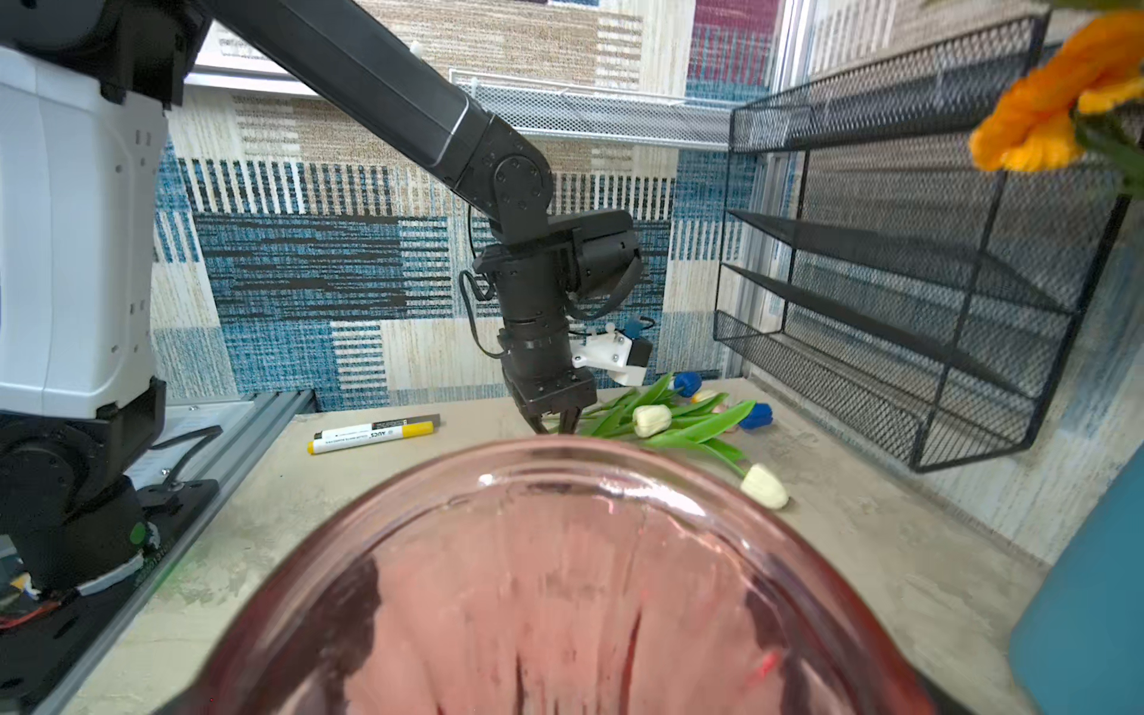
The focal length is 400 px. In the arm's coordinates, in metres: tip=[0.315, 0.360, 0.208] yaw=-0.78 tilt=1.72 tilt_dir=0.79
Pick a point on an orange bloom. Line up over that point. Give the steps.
Orange bloom: at (1022, 140)
Spot straight below the gripper: below the picture
Error right in the picture ≈ 0.243 m
Error up in the picture ≈ 0.160 m
Picture right, in the arm's axes = (cos(yaw), sin(yaw)) = (cos(-0.78), sin(-0.78)) = (0.711, -0.703)
Picture up, in the arm's axes = (-sin(yaw), cos(yaw)) = (0.703, 0.711)
Move = error right × picture right + error up × picture up = 0.243 × (0.711, -0.703) + 0.160 × (0.703, 0.711) = (0.285, -0.057) m
Target = tip + move = (0.315, 0.360) + (0.285, -0.057) = (0.600, 0.303) m
Distance to move = √(0.285² + (-0.057)²) = 0.291 m
Lined up before the move (within 0.02 m)? 0.291 ≥ 0.02, so no
